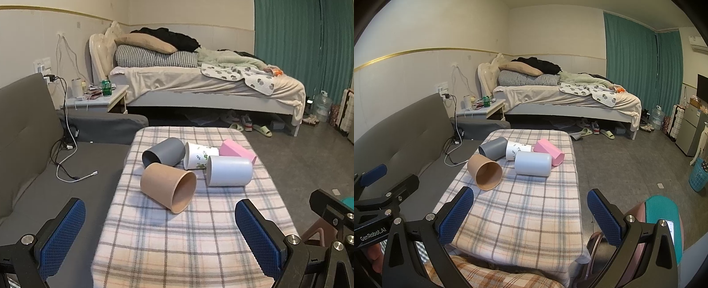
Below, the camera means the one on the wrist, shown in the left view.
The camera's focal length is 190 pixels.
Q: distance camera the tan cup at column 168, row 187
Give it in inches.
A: About 13.0 inches
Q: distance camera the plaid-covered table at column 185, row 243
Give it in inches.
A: About 11.8 inches
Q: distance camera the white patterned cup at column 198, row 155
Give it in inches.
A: About 18.0 inches
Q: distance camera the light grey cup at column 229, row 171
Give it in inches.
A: About 15.8 inches
